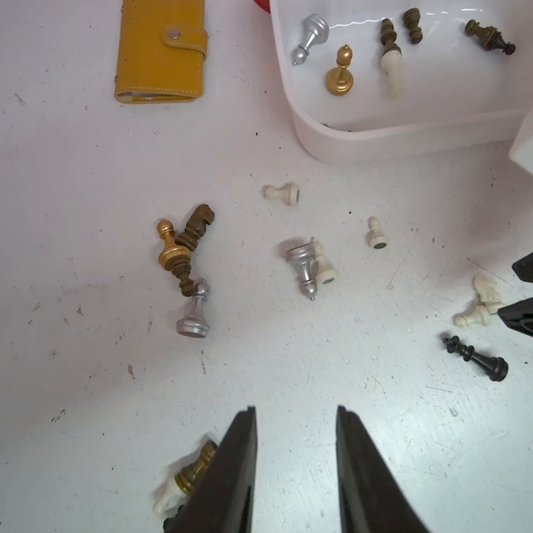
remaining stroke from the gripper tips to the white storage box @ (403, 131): 17.0 cm
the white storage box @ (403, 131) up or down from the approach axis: Up
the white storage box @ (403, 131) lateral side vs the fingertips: Right
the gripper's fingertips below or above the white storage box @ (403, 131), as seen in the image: Below
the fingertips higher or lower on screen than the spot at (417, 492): Higher
